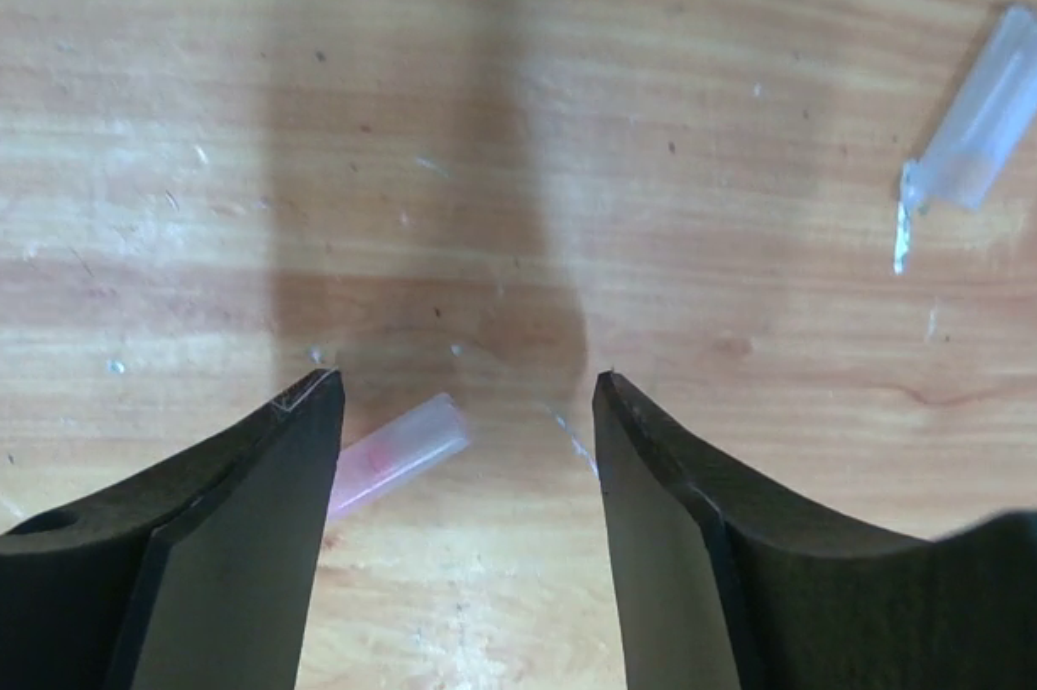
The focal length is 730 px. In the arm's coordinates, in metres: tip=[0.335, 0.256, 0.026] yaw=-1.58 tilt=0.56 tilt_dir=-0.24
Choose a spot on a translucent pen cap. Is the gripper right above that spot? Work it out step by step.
Translucent pen cap: pixel (1034, 39)
Where the gripper would land: (463, 374)
Gap right in the image ≈ 0.116 m
Gap up in the image ≈ 0.070 m
Image right, in the arm's axes = (cos(yaw), sin(yaw)) = (cos(-1.58), sin(-1.58)) = (-0.009, -1.000)
Image up, in the arm's axes = (-sin(yaw), cos(yaw)) = (1.000, -0.009)
Move = gap right * image right + gap up * image up = 0.116 * (-0.009, -1.000) + 0.070 * (1.000, -0.009) = (0.069, -0.117) m
New position = tip + move = (0.335, 0.256) + (0.069, -0.117) = (0.404, 0.139) m
Length of the move = sqrt(0.069^2 + (-0.117)^2) = 0.136 m
Lined up (within 0.02 m)? 0.136 >= 0.02, so no
